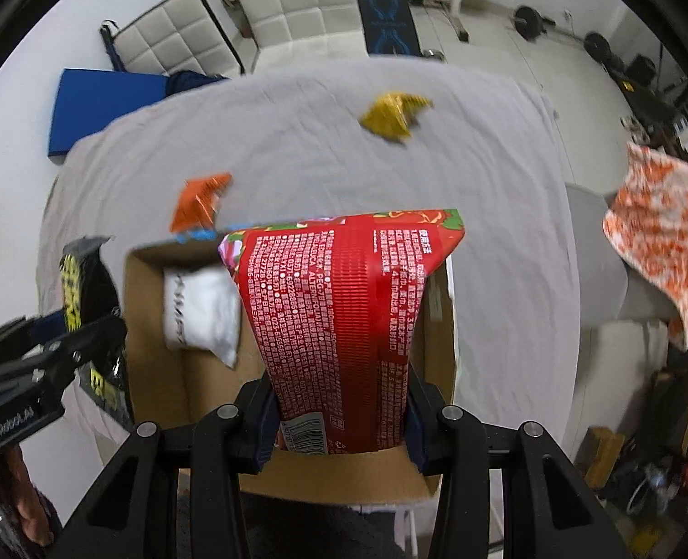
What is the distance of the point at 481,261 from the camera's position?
0.318 meters

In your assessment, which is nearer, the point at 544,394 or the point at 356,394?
the point at 356,394

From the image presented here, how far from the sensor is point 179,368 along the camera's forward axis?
0.335 meters

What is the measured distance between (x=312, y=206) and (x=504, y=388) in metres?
0.343

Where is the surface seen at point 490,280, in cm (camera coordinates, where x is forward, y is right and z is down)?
(31.4, 18.2, 0.1)

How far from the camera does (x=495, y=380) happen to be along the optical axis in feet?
0.982

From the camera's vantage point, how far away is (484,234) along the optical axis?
1.053 ft

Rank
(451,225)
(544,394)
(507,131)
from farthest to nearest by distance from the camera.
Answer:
(507,131) → (544,394) → (451,225)

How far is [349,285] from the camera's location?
0.070m

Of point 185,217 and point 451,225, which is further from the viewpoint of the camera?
point 185,217

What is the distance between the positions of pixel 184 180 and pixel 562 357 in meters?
0.630

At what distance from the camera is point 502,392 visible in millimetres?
296

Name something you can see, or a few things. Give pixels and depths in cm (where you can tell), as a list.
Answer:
- red soft pack [341, 305]: 7.2 cm
- white soft pack [202, 314]: 29.1 cm
- orange-patterned cloth [655, 231]
- grey-sheeted table [500, 204]: 32.2 cm

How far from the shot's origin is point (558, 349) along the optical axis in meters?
0.291

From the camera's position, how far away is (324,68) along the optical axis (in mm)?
370

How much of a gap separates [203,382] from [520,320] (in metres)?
0.431

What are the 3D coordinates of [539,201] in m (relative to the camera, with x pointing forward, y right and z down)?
(0.314, 0.274, -0.110)

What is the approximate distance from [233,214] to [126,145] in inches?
14.98
